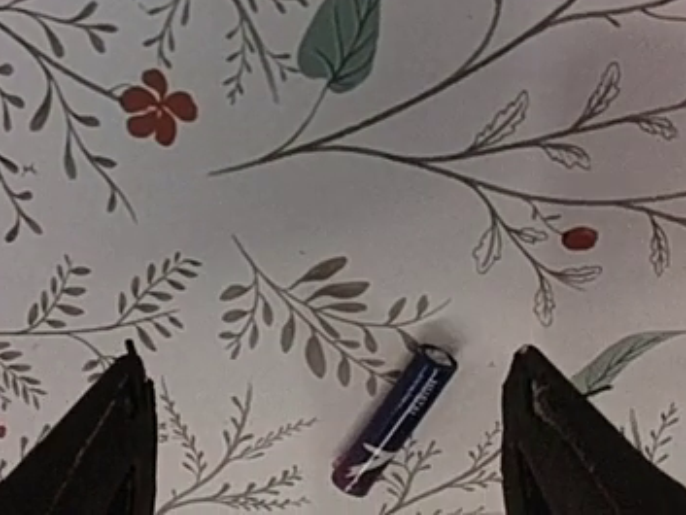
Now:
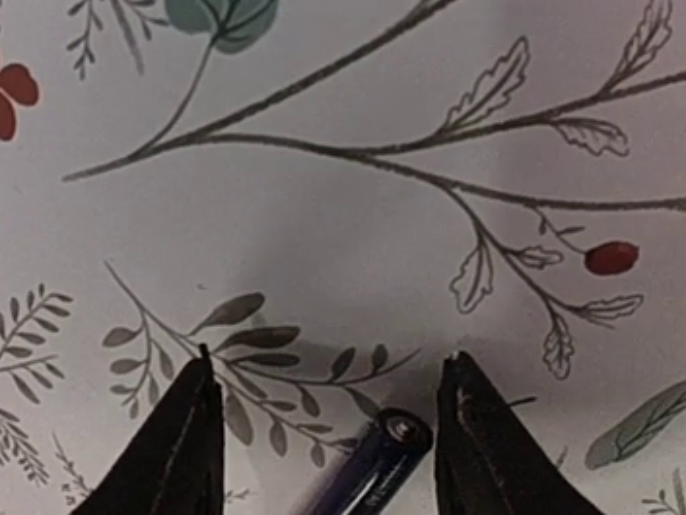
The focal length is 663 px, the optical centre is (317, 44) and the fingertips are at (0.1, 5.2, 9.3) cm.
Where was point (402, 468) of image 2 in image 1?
[434, 382]
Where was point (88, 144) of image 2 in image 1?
[230, 150]
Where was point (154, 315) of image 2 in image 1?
[264, 274]
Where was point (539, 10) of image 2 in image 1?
[535, 74]
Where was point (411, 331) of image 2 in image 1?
[445, 285]
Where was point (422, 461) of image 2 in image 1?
[450, 382]
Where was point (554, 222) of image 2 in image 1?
[542, 211]
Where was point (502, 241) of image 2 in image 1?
[507, 223]
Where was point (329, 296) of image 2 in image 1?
[391, 259]
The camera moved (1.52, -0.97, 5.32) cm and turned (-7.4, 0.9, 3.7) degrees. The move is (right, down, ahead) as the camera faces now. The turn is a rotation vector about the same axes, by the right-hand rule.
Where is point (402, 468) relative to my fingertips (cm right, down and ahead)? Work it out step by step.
Same point in image 1: (434, 382)
Lens distortion: too large to triangulate
Depth ≈ 9.3 cm
Right of the camera ≈ 1.4 cm
Down from the camera ≈ 6.9 cm
From the fingertips = (right, down, depth) − fingertips = (1.4, 6.9, 9.3) − (0.1, 5.2, 9.3) = (1.3, 1.7, 0.0) cm
Would closing now pinch that exact spot? maybe
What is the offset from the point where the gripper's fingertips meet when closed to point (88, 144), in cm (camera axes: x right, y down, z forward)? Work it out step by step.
Same point in image 1: (230, 150)
Lens distortion: small
Without the rotation = (230, 150) rotated by (7.4, -0.9, -3.7) degrees = (225, 69)
Parallax in x = 225 − 88 = 137 px
Pixels from centre = 225 − 317 = -92 px
Depth = (focal length × move right − pixels from centre × move ahead) ÷ parallax = (663 × 1.52 − (-92) × 5.32) ÷ 137 = (1007.76 − (-489.44)) ÷ 137 = 1497.2 ÷ 137 = 10.9 cm
Right of the camera = (x − centre x) × depth ÷ focal length = (88 − 317) × 10.9 ÷ 663 = -3.8 cm
Down from the camera = (y − centre y) × depth ÷ focal length = (144 − 44) × 10.9 ÷ 663 = 1.6 cm
From the fingertips = (right, down, depth) − fingertips = (-3.8, 1.6, 10.9) − (0.1, 5.2, 9.3) = (-3.9, -3.6, 1.6) cm
Would closing now pinch that exact spot? no
